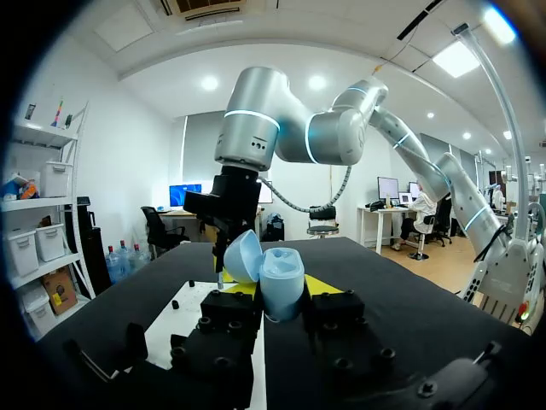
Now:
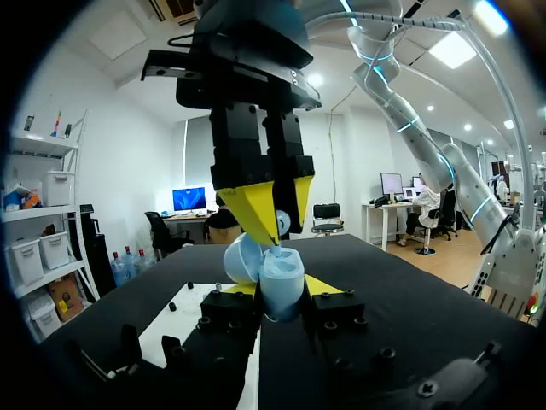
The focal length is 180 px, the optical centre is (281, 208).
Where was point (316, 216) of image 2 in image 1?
[311, 218]
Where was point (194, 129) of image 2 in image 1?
[194, 125]
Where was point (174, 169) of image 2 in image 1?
[172, 165]
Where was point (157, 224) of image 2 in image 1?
[153, 219]
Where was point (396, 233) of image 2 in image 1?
[390, 237]
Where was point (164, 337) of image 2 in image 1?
[172, 336]
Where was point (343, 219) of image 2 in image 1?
[338, 221]
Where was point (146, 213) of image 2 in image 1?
[142, 208]
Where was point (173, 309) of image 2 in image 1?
[176, 307]
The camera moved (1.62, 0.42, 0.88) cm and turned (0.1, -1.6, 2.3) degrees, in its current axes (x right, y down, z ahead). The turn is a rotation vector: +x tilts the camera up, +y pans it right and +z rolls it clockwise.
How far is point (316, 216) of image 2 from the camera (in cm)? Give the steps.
In image 1: (311, 218)
Lens distortion: small
Corrected for the turn = (311, 218) rotated by (-0.1, 1.6, -2.3) degrees = (317, 217)
Parallax in x = 317 − 316 = 1 px, too small to triangulate
Depth by eye ≈ 203.1 cm
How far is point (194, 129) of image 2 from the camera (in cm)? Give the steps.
In image 1: (194, 125)
Lens distortion: too large to triangulate
Depth by eye ≈ 280.2 cm
